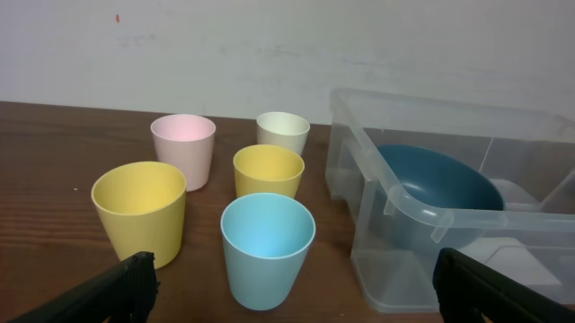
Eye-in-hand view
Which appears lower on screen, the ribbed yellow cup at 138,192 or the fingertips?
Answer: the fingertips
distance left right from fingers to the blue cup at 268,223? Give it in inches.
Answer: left 0.8 inches
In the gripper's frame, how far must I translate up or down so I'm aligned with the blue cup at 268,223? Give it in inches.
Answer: down 4.0 inches
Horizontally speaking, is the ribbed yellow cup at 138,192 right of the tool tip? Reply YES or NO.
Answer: NO
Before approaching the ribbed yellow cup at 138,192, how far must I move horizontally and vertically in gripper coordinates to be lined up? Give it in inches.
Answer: left 6.0 inches, down 3.3 inches
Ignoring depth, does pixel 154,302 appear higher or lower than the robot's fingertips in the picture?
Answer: lower
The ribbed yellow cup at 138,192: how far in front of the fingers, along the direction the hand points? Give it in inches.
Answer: about 7.0 inches
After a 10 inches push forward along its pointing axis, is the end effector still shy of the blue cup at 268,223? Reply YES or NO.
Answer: NO
